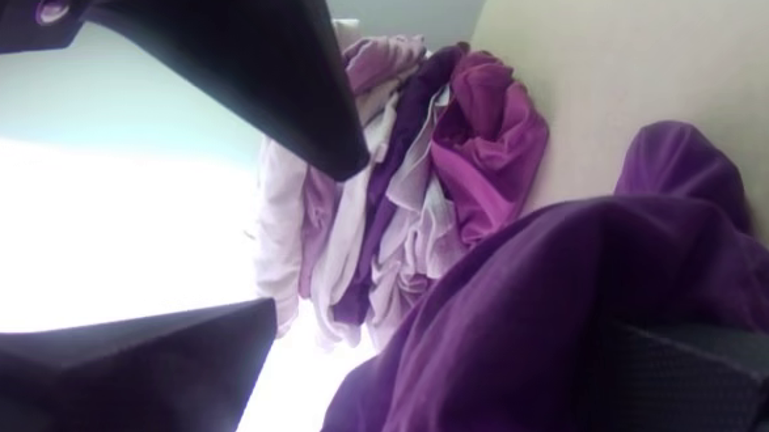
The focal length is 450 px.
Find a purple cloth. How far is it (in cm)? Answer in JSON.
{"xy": [489, 143], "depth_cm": 29.5}
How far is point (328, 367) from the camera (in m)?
0.600
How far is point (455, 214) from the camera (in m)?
0.326
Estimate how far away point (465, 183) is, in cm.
31.3
